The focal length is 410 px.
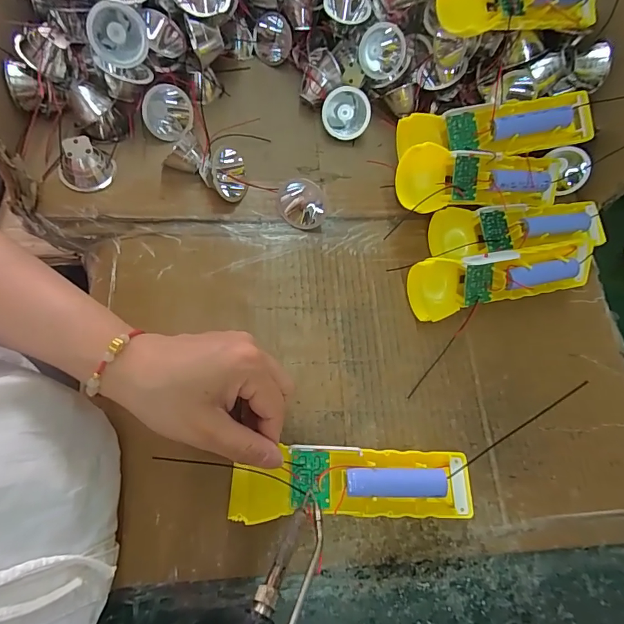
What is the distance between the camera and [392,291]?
344 millimetres

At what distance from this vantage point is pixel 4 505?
0.18 m

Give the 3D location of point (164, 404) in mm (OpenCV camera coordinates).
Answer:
(-80, 51, 224)

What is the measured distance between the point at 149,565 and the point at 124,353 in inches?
5.68

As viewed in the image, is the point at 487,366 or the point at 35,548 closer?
the point at 35,548

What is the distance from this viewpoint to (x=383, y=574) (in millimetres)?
273

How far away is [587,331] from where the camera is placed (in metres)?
0.34

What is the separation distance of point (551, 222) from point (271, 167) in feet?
0.80

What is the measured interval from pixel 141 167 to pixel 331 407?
0.833 feet

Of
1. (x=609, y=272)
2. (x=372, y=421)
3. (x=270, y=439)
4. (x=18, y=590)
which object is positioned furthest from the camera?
(x=609, y=272)

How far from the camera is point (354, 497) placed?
0.872ft

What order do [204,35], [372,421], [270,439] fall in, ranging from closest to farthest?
[270,439]
[372,421]
[204,35]

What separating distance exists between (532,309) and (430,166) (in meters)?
0.14

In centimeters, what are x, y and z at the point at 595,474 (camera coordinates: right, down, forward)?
(20.4, 11.7, 29.5)

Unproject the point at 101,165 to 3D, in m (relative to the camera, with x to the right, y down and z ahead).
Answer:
(-0.172, -0.119, 0.335)

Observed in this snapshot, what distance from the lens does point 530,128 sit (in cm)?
32.8

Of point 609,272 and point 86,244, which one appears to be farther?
point 609,272

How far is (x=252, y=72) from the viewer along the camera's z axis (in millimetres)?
411

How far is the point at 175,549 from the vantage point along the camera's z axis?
0.882ft

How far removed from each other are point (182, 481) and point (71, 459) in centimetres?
7.9

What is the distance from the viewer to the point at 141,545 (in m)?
0.27

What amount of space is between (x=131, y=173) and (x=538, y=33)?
35.3 centimetres
